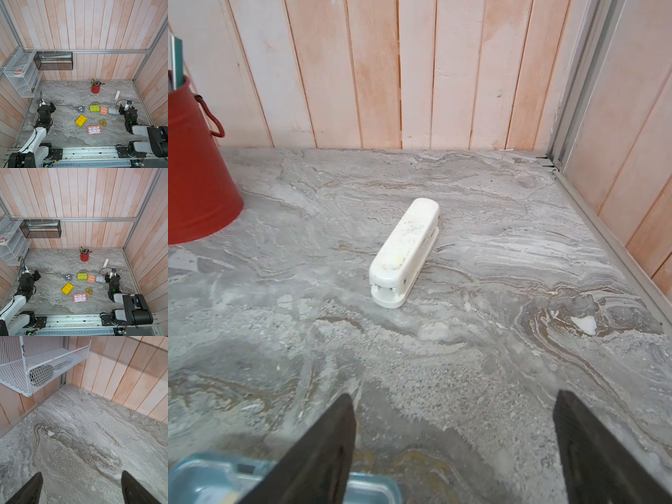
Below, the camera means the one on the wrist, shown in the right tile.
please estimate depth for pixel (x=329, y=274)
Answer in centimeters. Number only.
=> 27.5
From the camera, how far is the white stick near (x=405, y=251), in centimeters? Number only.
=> 23.9
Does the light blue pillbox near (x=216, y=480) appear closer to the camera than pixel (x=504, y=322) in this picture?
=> Yes
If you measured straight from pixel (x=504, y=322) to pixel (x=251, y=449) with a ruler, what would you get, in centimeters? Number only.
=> 18.4
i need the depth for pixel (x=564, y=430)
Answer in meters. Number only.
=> 0.082
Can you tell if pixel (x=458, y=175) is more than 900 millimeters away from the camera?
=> No
